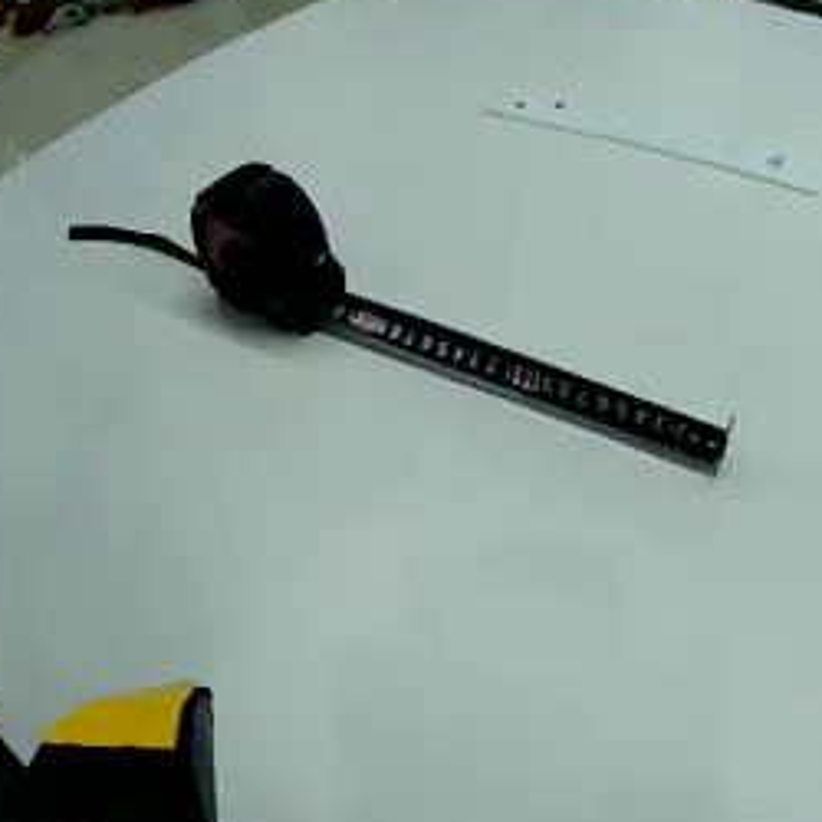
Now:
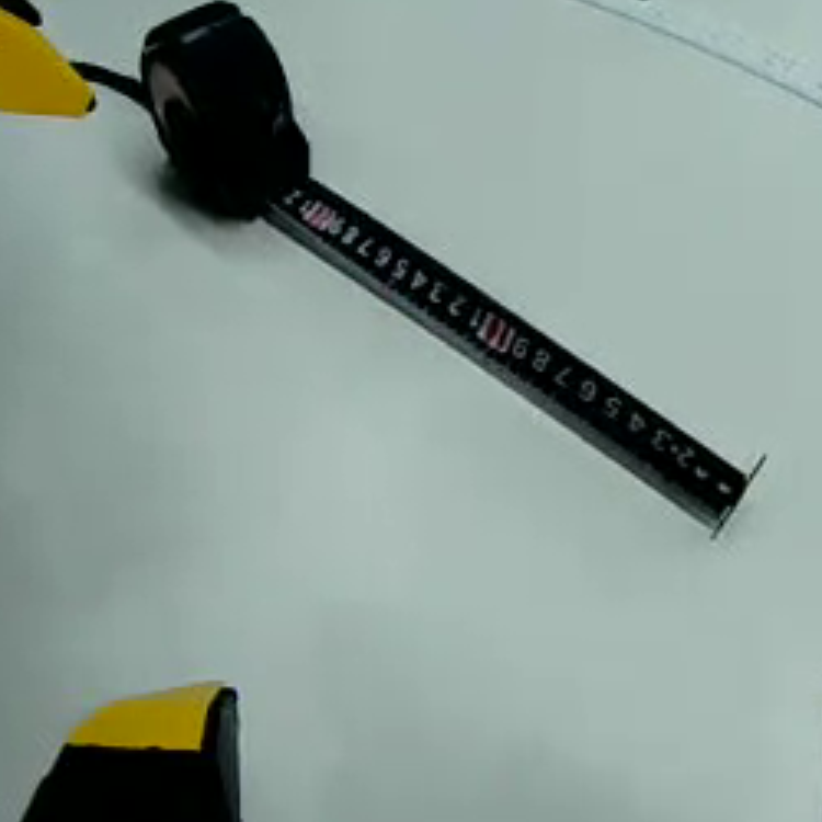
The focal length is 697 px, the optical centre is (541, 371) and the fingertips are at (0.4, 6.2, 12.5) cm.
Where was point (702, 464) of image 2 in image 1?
[694, 432]
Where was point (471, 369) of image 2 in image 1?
[511, 408]
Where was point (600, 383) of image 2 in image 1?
[610, 394]
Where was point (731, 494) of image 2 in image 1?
[718, 448]
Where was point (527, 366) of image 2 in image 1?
[554, 396]
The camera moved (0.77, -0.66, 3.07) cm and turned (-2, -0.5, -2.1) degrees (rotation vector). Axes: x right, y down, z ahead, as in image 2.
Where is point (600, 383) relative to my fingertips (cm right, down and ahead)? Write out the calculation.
Match in image 1: (610, 394)
Lens distortion: too large to triangulate
Estimated depth ≈ 30.9 cm
Right of the camera = (x - centre x) × depth / focal length = (600 - 541) × 30.9 / 697 = 2.6 cm
Down from the camera = (y - centre y) × depth / focal length = (383 - 371) × 30.9 / 697 = 0.5 cm
From the fingertips = (right, down, depth) - fingertips = (2.6, 0.5, 30.9) - (0.4, 6.2, 12.5) = (2.2, -5.7, 18.4) cm
If I closed now, would that point be between the fingertips? no
